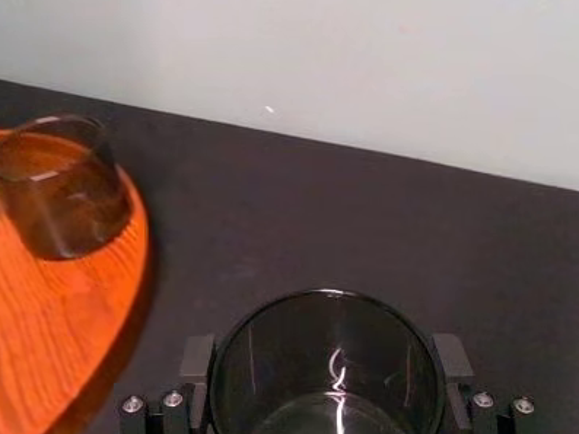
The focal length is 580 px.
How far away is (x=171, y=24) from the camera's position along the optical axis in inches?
16.79

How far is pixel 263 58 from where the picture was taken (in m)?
0.405

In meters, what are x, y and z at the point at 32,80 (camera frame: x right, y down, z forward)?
(-0.248, -0.132, 0.551)

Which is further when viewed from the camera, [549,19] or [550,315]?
[549,19]

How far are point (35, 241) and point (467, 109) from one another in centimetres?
26.7

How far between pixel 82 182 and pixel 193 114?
18.2cm

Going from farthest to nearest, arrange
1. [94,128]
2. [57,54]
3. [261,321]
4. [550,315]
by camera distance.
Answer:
1. [57,54]
2. [94,128]
3. [550,315]
4. [261,321]

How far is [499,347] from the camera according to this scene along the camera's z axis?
0.848ft

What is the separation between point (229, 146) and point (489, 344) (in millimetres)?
233

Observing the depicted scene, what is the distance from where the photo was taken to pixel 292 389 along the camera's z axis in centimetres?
19.9

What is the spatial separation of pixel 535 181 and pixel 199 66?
25.7cm

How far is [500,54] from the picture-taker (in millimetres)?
323

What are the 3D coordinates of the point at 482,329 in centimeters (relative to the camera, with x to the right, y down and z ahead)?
(8.9, 5.2, 26.7)

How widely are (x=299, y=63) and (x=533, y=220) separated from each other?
184 mm

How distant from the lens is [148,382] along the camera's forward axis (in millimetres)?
265

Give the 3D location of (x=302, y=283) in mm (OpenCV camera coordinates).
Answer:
(7, 34, 302)

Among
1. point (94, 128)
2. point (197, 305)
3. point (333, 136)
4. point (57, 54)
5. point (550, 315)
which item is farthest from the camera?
point (57, 54)

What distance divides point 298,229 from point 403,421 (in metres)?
0.163

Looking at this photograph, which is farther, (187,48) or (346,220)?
(187,48)

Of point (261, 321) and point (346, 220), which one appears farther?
point (346, 220)

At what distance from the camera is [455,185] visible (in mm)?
353

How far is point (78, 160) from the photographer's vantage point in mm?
300

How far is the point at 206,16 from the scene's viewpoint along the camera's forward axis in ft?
1.335
